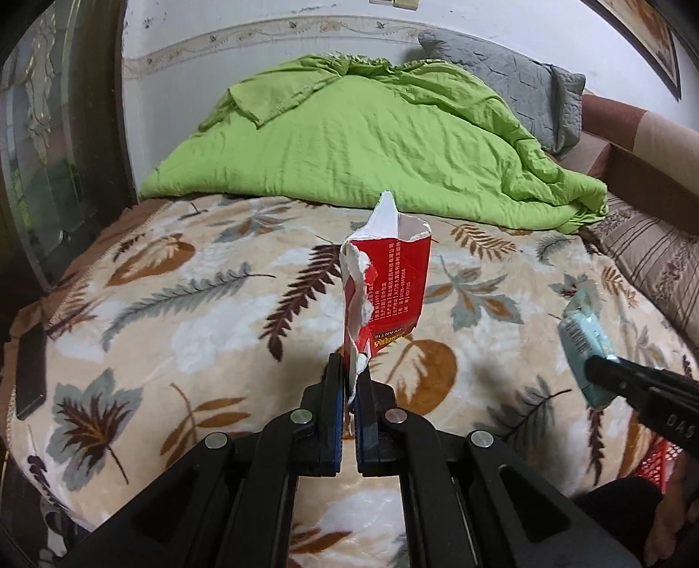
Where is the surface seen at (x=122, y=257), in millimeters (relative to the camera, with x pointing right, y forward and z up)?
(-397, 361, 48)

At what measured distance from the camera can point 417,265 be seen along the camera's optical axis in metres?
0.13

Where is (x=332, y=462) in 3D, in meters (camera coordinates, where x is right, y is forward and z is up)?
(-0.005, 0.063, -0.048)

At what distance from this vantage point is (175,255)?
37.1 centimetres

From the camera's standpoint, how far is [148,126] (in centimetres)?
76.7

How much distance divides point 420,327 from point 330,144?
0.46 m

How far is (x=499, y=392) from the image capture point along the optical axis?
0.718 ft

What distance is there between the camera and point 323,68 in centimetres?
58.1

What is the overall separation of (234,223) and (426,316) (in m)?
0.36

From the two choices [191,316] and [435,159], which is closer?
[191,316]

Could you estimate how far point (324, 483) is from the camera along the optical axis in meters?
0.16

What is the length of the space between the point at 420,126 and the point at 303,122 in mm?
294

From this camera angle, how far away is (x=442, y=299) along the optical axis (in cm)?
34.0

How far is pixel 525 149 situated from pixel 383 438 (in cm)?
84.4

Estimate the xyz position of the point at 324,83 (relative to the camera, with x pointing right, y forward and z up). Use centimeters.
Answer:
(-6.5, 57.8, 52.3)

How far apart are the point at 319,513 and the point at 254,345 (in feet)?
0.54

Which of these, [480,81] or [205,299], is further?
[480,81]

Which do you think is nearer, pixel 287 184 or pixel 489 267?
pixel 489 267

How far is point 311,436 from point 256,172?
22.78 inches

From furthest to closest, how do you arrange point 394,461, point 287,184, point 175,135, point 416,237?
point 175,135, point 287,184, point 416,237, point 394,461

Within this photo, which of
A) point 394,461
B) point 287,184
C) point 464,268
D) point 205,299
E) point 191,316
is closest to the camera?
point 394,461

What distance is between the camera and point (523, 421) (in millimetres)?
191

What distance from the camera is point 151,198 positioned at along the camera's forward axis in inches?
21.93
